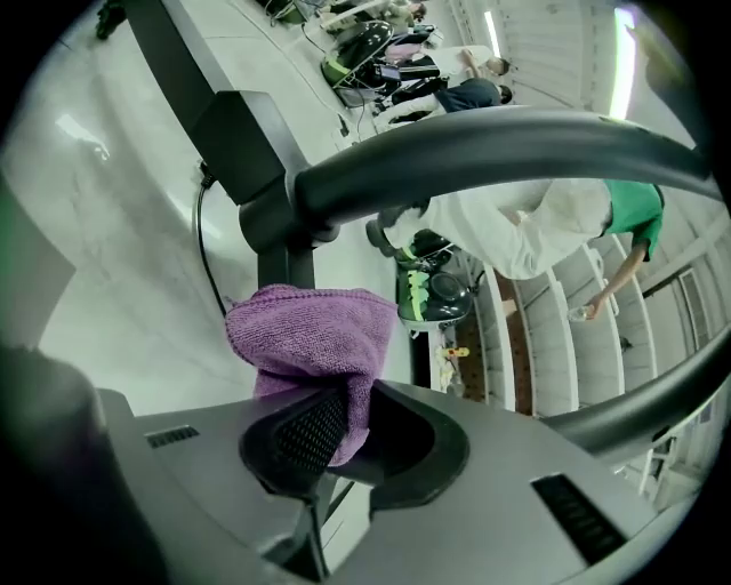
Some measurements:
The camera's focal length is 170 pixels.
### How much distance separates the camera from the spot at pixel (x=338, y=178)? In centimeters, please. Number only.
9.8

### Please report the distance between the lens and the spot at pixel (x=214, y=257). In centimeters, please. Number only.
16.5

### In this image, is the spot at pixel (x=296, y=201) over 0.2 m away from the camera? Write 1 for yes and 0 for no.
0

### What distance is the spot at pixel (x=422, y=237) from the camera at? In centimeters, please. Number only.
87.7

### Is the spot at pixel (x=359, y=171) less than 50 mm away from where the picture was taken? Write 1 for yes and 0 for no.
0

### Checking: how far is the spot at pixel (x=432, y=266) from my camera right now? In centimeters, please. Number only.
106.5

